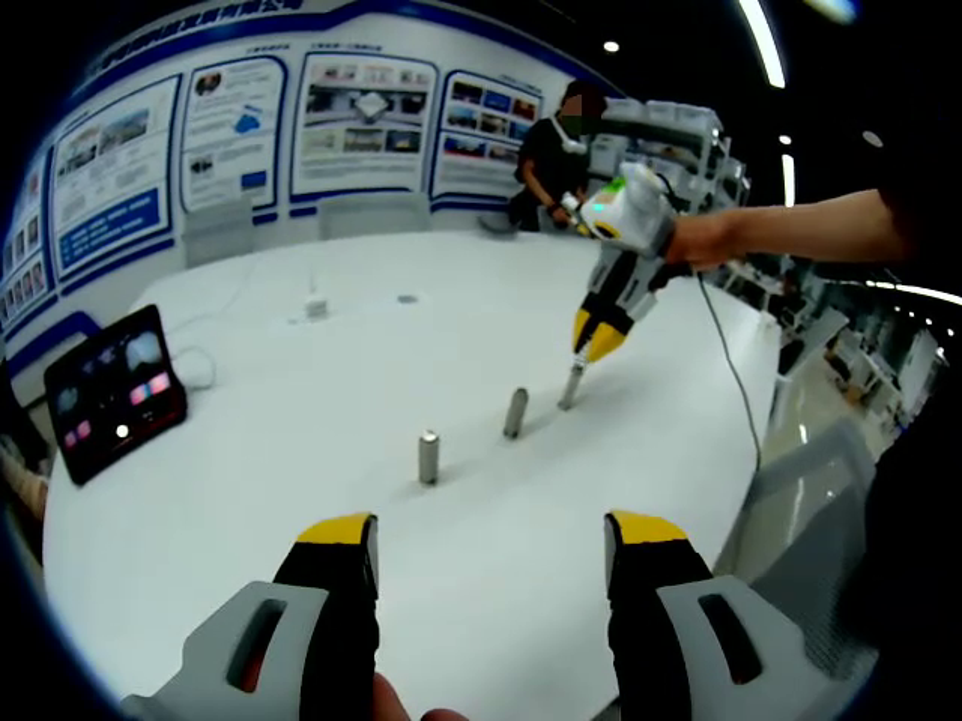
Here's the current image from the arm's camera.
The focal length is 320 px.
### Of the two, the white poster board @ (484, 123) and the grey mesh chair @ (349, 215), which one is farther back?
The white poster board

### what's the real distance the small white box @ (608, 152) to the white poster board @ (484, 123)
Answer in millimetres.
1098 millimeters

